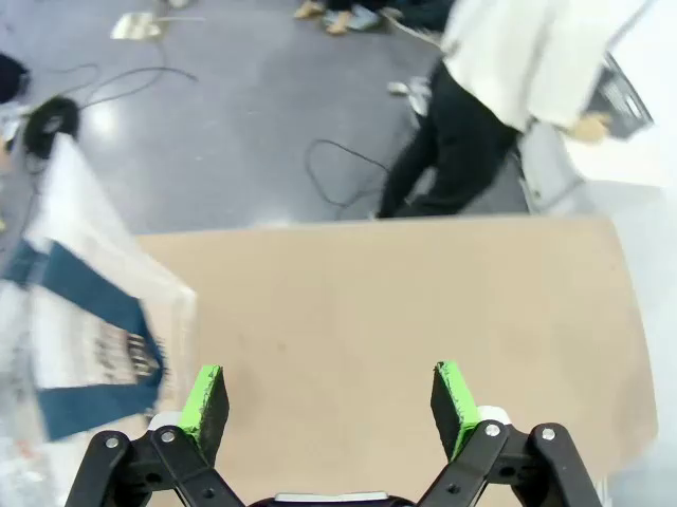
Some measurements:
- Find a person and give the pixel.
- (507, 73)
- Where along the depth axis is point (337, 394), counting from the camera? Answer in a sentence.
- It's about 53.4 centimeters away.
